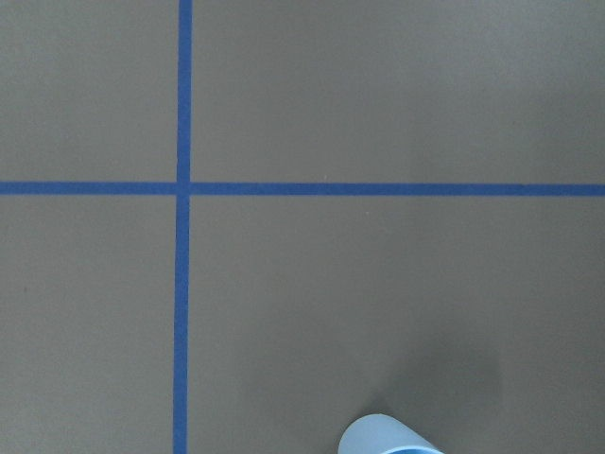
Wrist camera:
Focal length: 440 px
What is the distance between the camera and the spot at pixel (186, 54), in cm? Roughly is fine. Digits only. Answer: 34
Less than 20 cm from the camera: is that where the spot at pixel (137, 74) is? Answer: no
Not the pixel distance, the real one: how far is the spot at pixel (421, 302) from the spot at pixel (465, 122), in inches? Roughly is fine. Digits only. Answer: 6
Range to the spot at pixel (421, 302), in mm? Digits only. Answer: 344
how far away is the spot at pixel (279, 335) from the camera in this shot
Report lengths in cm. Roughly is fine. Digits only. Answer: 33
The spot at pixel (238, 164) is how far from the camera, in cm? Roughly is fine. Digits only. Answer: 34
